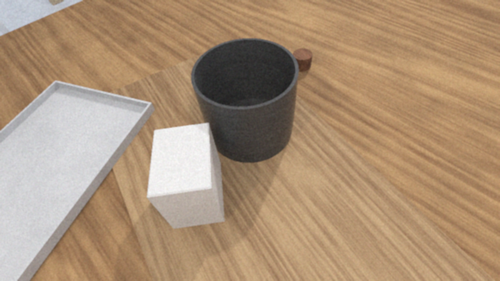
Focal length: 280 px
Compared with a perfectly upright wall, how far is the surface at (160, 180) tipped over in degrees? 90°
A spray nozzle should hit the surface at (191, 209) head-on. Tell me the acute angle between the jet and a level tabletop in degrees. 0°
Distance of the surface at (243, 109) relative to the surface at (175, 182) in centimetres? 8.2 centimeters
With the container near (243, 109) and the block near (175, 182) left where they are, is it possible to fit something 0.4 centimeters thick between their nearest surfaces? Yes
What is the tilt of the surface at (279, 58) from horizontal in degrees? 90°
